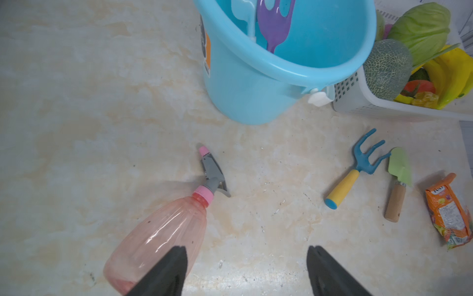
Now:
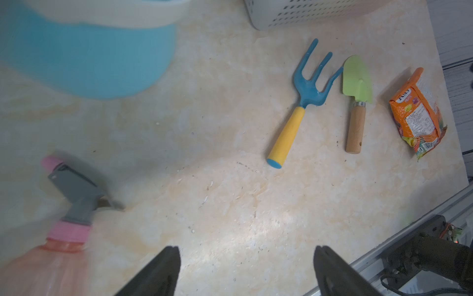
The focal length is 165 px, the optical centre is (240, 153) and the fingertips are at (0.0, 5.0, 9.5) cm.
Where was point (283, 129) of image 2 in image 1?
[340, 181]
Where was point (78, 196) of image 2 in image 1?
[211, 176]
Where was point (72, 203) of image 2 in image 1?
[206, 179]
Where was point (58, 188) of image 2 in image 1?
[202, 166]
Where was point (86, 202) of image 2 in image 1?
[215, 181]
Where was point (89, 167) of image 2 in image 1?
[218, 161]
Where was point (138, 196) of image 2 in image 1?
[237, 190]
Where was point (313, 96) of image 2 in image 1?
[366, 165]
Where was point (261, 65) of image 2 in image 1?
[333, 133]
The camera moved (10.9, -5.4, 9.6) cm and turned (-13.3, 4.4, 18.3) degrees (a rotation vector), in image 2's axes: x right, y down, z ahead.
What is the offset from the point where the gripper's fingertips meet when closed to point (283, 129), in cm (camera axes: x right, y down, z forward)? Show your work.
Match in image 1: (340, 181)
Lens distortion: small
With the camera's turn undone = (340, 181) rotated by (13.3, -4.4, -18.3) degrees = (322, 113)
Shift in x = 322 - 283 = 39 px
Pixels from centre = 322 - 240 = 82 px
Depth = (focal length · move right - pixels from centre · move ahead) / shift = (165 · 10.9 - 82 · 9.6) / 39 = (1798.5 - 787.2) / 39 = 1011.3 / 39 = 25.9 cm
Right of the camera ≈ 6.6 cm
Down from the camera ≈ -3.6 cm
Offset = (right, down, depth) - fingertips = (6.6, -3.6, 25.9) - (0.0, 5.0, 9.5) = (6.6, -8.6, 16.4) cm
Between the fingers? no
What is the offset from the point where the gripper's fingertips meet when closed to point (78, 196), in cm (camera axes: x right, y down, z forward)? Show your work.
Match in image 1: (211, 176)
Lens distortion: small
With the camera's turn undone = (211, 176) rotated by (13.3, -4.4, -18.3) degrees = (201, 148)
Shift in x = 201 - 78 = 123 px
Pixels from centre = 201 - 240 = -39 px
Depth = (focal length · move right - pixels from centre · move ahead) / shift = (165 · 10.9 - (-39) · 9.6) / 123 = (1798.5 - (-374.4)) / 123 = 2172.9 / 123 = 17.7 cm
Right of the camera ≈ -17.5 cm
Down from the camera ≈ 4.2 cm
Offset = (right, down, depth) - fingertips = (-17.5, 4.2, 17.7) - (0.0, 5.0, 9.5) = (-17.5, -0.8, 8.2) cm
Between the fingers? no
